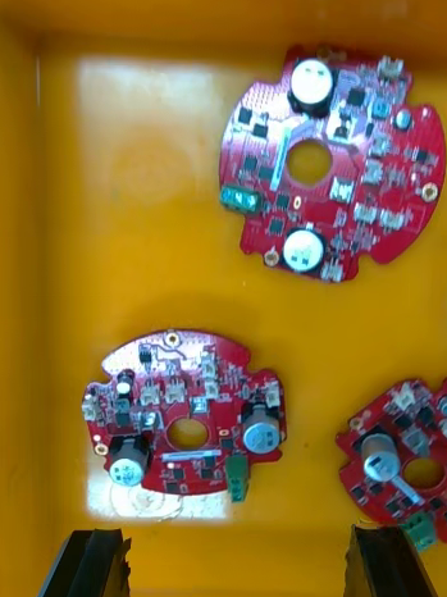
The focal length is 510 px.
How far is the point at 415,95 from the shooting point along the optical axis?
0.671 feet

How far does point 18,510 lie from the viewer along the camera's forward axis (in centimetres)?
22.1

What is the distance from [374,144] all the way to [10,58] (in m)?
0.143

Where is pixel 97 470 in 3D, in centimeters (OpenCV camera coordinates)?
(-6.2, 8.6, 25.1)

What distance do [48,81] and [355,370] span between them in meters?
0.184

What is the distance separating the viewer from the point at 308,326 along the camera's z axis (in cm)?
22.9

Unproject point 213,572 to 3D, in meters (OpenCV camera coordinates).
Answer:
(-0.005, 0.144, 0.262)

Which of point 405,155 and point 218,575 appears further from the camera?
point 218,575

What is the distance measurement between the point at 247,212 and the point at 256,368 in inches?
2.92

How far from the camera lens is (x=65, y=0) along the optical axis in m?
0.174

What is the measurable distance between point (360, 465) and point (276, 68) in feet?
0.602

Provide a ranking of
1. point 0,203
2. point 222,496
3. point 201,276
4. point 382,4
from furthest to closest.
point 222,496, point 201,276, point 0,203, point 382,4

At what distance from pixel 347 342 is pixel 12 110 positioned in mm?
169

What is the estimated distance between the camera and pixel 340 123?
201 millimetres

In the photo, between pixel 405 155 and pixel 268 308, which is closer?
pixel 405 155

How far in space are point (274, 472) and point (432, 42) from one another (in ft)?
0.652

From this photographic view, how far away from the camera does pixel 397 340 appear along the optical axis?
228 millimetres

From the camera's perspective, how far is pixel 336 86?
7.80 inches

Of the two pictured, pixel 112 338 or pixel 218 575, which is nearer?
pixel 112 338

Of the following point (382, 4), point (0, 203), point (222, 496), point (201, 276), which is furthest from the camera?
point (222, 496)

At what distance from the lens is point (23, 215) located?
20.9cm

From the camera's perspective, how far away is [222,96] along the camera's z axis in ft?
0.687

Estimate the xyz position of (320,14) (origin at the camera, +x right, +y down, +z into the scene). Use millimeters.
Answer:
(33, -96, 170)
